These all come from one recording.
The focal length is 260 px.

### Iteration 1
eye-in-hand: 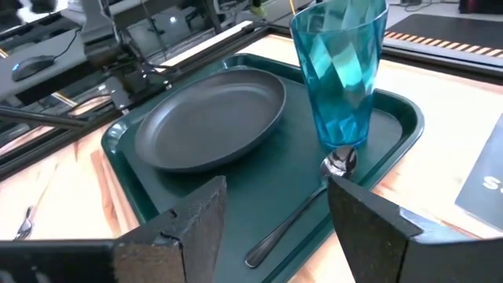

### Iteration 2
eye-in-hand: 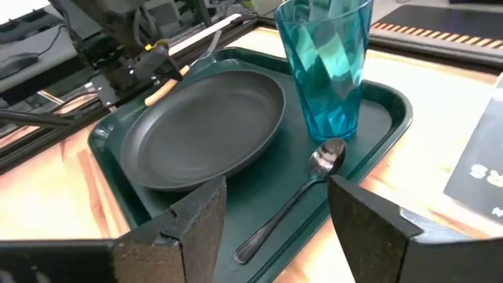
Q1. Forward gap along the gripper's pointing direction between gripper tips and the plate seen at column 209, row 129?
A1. 29.5 centimeters

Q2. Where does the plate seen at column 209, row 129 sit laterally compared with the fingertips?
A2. left: 8.4 centimeters

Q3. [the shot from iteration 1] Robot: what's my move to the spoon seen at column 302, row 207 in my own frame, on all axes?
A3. right: 4.2 centimeters; down: 11.2 centimeters; forward: 14.4 centimeters

